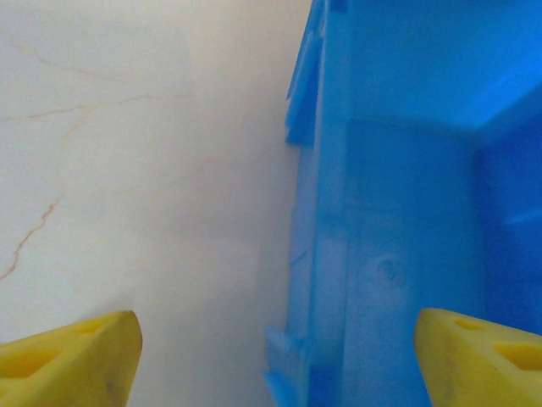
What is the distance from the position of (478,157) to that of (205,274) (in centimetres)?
20.9

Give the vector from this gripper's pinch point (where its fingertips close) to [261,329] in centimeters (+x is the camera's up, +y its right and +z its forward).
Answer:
(-3.9, -0.8, 10.1)

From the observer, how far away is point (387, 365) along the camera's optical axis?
194mm

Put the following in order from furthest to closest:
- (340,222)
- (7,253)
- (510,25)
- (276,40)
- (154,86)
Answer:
1. (276,40)
2. (154,86)
3. (7,253)
4. (510,25)
5. (340,222)

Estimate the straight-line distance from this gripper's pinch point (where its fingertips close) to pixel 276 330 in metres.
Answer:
0.106

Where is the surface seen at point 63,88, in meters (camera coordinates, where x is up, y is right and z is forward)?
(0.078, -0.143, 0.226)

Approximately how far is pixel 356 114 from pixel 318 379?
0.187 m

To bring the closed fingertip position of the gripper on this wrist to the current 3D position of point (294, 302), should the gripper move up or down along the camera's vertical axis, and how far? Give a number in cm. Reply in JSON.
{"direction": "down", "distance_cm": 2.1}

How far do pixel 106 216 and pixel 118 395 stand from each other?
0.142 metres

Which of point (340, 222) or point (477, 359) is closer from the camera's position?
point (477, 359)

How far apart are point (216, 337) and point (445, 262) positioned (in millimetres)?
153

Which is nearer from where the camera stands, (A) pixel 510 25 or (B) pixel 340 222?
(B) pixel 340 222

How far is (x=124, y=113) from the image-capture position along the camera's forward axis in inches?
8.90

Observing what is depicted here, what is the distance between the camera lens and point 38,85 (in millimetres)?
224

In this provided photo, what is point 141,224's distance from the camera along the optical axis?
205mm

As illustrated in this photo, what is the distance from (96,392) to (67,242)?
0.150 metres

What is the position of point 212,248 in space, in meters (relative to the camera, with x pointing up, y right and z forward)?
(-0.028, -0.037, 0.206)

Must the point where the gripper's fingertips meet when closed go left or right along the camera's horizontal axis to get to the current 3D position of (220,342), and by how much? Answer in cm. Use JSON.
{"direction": "left", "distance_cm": 3.1}

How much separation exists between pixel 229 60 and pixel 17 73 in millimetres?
145

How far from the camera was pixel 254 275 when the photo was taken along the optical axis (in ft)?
0.669

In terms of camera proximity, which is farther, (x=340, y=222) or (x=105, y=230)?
(x=105, y=230)

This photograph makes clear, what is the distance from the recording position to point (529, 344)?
7.0cm

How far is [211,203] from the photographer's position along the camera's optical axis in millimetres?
214

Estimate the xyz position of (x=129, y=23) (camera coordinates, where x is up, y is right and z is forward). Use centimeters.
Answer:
(13.5, -10.7, 24.8)

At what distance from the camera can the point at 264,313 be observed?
7.79 inches

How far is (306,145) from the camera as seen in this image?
211 mm

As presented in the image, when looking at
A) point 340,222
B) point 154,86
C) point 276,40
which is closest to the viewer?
point 340,222
